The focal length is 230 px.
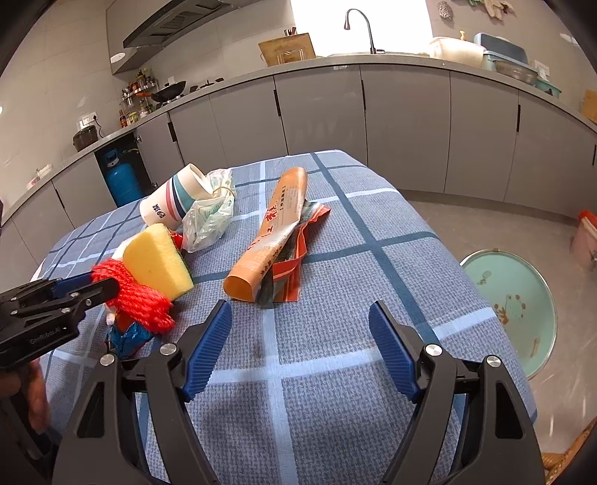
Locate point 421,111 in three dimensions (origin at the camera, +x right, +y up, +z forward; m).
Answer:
(0.572, 0.623, 0.827)

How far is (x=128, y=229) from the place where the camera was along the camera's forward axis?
35.0cm

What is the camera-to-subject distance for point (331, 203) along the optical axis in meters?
0.29

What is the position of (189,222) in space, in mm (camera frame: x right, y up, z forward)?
(-125, 26, 243)

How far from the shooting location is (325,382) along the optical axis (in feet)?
0.40

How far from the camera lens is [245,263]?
170mm

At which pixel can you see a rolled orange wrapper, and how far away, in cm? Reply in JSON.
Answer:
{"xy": [272, 231], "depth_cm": 21.0}

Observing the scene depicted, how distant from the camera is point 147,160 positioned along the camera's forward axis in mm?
1517

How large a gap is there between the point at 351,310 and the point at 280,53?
1.67 m

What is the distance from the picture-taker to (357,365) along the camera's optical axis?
0.419ft

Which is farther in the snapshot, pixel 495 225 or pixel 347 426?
pixel 495 225

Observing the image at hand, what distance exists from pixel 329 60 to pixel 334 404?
3.835ft

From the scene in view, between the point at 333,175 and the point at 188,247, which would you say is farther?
the point at 333,175

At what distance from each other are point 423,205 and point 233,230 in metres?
1.14

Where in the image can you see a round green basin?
[511,306]

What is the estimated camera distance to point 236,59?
1.33m

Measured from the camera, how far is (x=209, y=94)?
106.8 centimetres

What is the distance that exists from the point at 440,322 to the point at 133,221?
50.3cm

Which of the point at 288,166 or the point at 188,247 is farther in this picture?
the point at 288,166
